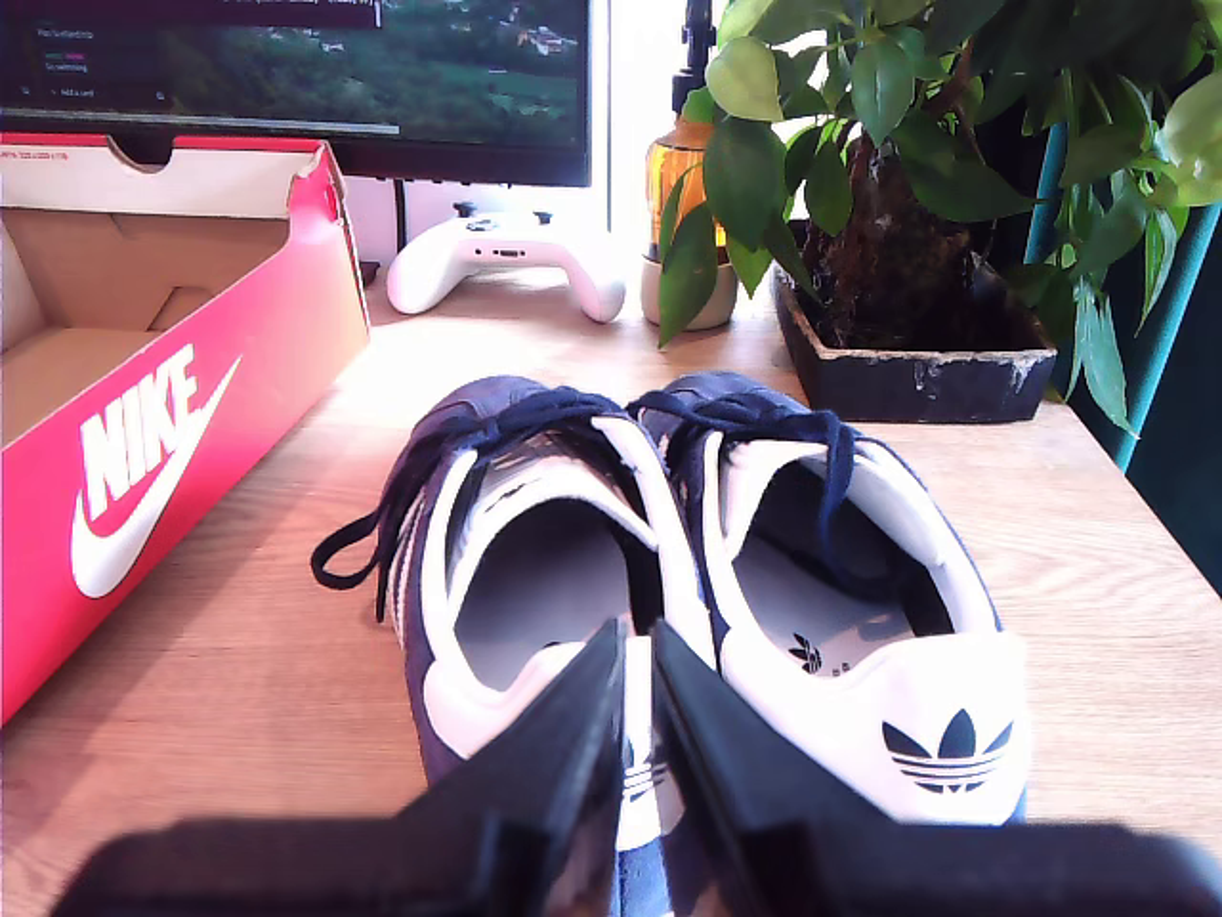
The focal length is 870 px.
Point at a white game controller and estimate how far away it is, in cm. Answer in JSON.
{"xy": [501, 260], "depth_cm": 58.4}
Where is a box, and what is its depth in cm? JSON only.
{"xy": [174, 409], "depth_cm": 32.6}
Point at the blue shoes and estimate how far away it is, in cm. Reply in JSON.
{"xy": [709, 572], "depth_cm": 23.5}
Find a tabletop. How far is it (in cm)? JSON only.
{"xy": [247, 648], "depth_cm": 31.5}
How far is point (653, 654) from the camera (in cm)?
11.6
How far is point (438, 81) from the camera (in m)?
0.42
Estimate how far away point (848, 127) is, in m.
0.43
